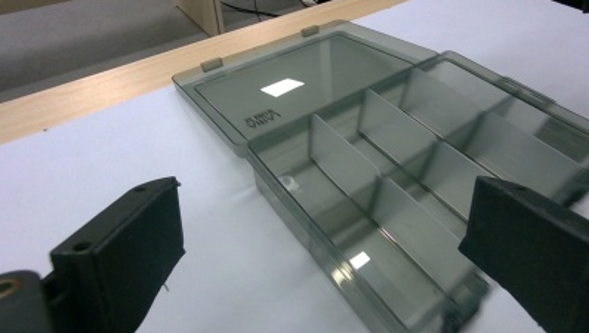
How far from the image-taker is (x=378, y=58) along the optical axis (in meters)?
0.334

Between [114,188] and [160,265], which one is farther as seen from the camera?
[114,188]

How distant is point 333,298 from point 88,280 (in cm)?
13.9

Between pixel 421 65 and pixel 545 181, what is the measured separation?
0.391ft

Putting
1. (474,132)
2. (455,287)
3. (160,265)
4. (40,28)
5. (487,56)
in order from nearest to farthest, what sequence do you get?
(160,265) → (455,287) → (474,132) → (487,56) → (40,28)

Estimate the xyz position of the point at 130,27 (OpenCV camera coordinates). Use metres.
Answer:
(-0.919, -0.782, 1.809)

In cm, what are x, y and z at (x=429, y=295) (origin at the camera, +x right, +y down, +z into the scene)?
(7.4, 7.1, 17.4)

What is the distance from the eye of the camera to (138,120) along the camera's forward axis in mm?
269

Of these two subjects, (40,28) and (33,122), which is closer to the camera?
(33,122)

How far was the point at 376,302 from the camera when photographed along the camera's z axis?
134 millimetres

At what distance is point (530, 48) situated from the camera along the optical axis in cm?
35.3

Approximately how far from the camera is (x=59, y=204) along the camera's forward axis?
0.700 feet

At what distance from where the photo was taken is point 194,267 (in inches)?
7.35

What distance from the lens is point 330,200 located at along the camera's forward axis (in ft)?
0.707

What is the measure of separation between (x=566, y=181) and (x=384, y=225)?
10.2 centimetres

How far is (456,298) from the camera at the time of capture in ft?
0.456

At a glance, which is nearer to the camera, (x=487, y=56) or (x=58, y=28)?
(x=487, y=56)

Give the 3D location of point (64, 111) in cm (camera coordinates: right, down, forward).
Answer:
(-22.1, -5.3, 30.9)

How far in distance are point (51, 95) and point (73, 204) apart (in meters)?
0.177

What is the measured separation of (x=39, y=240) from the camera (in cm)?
19.6

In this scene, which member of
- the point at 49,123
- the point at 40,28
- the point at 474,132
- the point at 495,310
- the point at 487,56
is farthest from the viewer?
the point at 40,28

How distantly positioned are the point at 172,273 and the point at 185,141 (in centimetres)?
10.8

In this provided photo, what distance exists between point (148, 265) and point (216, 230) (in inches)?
5.01
